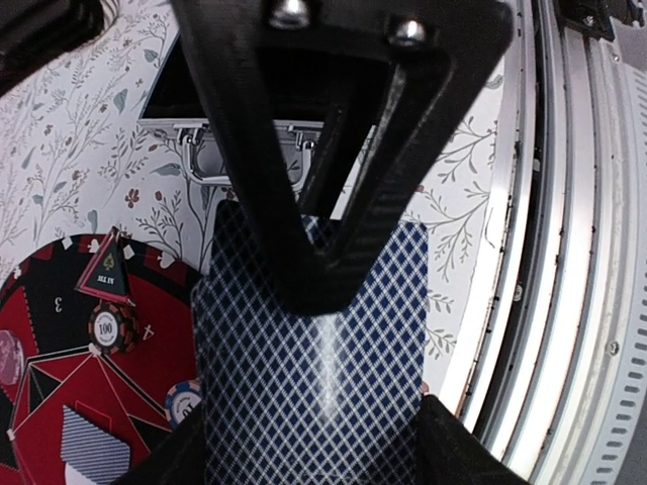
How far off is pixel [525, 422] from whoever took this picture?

18.2 cm

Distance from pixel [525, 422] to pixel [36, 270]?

44.4 cm

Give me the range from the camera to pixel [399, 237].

9.0 cm

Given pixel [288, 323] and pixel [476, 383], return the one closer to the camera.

Pixel [288, 323]

